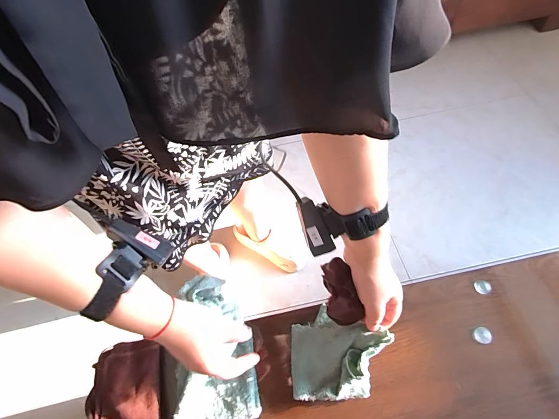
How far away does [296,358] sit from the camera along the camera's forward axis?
47.0cm

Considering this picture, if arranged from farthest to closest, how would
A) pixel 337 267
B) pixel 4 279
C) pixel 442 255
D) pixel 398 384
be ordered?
pixel 442 255
pixel 398 384
pixel 337 267
pixel 4 279

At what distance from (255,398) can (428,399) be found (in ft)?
0.809

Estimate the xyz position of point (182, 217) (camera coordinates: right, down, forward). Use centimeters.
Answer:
(-19.9, 1.7, 65.4)

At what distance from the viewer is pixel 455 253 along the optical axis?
105.8 cm

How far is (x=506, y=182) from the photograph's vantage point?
1.193 m

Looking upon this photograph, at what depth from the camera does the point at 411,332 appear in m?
0.498

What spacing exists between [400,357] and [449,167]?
3.457 feet

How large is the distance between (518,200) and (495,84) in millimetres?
677

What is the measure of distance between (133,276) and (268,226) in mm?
722

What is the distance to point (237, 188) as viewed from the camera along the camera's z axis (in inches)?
28.49

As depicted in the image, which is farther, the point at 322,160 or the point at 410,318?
the point at 410,318

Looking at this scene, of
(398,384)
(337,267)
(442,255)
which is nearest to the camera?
(337,267)

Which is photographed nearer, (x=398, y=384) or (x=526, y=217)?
(x=398, y=384)

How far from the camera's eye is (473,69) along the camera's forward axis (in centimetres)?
157.5

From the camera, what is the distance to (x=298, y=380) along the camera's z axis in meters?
0.454

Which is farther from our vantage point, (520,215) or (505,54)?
(505,54)

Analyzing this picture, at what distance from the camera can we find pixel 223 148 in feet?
2.034

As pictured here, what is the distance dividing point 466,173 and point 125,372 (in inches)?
51.88

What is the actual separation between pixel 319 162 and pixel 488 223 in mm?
1046

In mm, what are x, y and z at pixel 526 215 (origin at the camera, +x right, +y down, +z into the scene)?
(853, 20, 1097)

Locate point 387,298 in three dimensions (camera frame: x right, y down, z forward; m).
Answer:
(0.136, 0.112, 0.402)

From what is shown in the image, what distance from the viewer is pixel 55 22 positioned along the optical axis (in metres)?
0.136
